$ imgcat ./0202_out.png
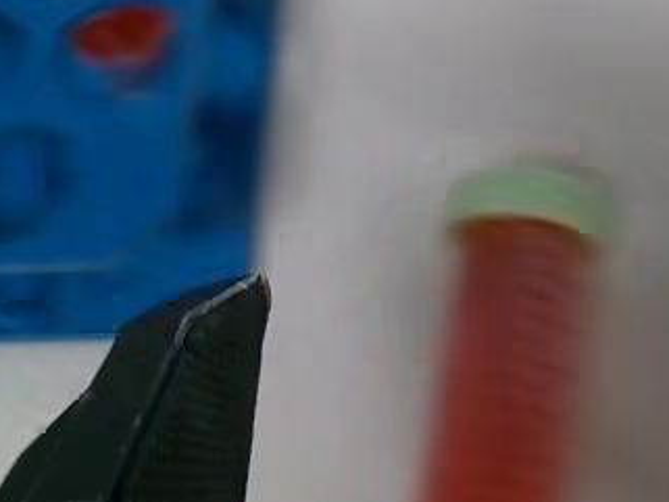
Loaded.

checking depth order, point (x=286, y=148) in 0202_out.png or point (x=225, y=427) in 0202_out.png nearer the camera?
Point (x=225, y=427) in 0202_out.png
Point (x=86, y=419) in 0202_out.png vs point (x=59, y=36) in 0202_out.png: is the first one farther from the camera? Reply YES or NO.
NO
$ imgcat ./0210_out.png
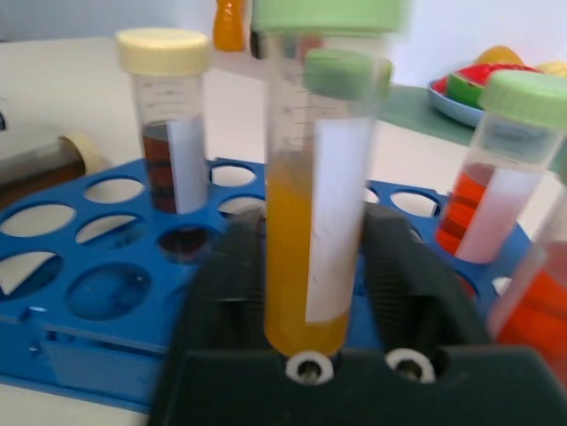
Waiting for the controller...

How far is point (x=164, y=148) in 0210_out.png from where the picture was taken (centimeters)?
14.4 cm
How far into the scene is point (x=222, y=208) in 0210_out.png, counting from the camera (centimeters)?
17.7 cm
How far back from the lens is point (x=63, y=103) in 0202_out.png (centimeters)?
17.9 cm
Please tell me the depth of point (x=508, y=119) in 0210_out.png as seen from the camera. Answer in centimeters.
12.3 cm
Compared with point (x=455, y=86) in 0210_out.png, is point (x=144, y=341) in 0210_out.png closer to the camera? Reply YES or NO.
YES
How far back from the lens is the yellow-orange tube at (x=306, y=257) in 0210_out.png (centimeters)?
9.1 cm
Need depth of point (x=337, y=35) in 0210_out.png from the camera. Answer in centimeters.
7.4 cm
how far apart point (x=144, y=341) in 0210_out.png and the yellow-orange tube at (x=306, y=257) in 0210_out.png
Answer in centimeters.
5.6 cm
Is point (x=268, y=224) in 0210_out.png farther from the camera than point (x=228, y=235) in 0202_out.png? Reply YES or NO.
NO
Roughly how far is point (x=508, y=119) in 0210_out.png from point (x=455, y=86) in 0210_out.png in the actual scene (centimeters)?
36.8 cm
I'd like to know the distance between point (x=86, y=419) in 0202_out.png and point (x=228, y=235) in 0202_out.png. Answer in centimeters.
11.5 cm
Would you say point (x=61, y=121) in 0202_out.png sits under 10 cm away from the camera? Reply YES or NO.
NO
